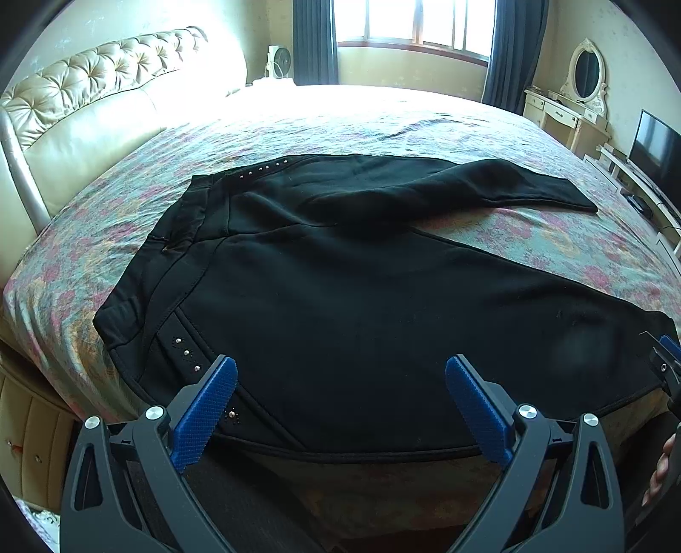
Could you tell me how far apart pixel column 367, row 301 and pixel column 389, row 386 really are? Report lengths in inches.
2.9 inches
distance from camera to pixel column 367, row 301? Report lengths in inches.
8.5 inches
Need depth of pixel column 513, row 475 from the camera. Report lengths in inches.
1.6 inches
